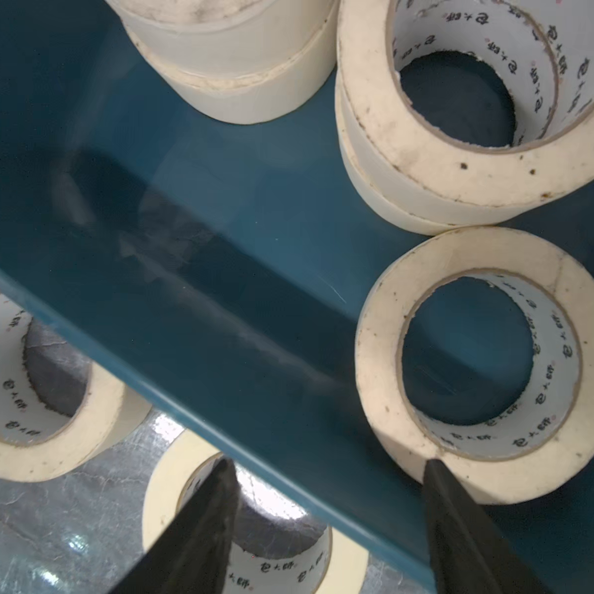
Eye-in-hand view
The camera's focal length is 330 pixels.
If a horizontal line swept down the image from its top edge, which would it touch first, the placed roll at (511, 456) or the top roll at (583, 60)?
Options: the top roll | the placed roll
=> the top roll
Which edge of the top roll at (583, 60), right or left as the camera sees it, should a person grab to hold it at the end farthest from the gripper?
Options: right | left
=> right
